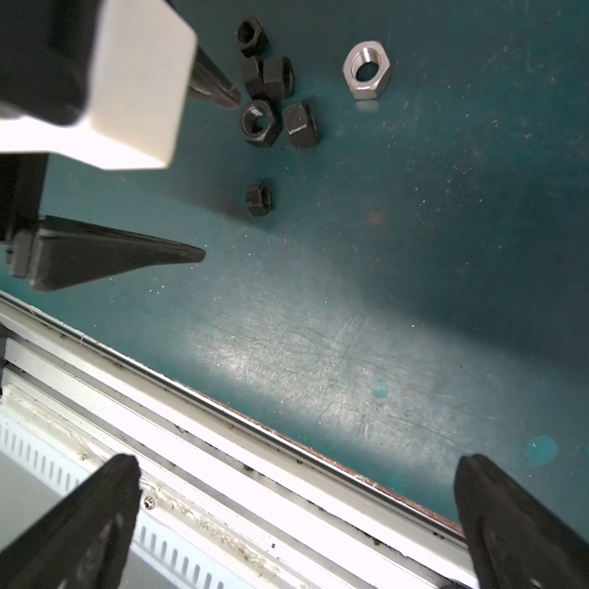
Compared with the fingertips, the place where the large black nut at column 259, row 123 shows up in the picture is higher.
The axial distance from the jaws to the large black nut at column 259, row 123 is 17.9 centimeters.
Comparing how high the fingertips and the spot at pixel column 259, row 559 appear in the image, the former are higher.
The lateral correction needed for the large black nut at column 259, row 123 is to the left.
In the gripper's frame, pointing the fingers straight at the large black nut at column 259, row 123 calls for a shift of 2.2 centimeters to the left and 8.1 centimeters up.
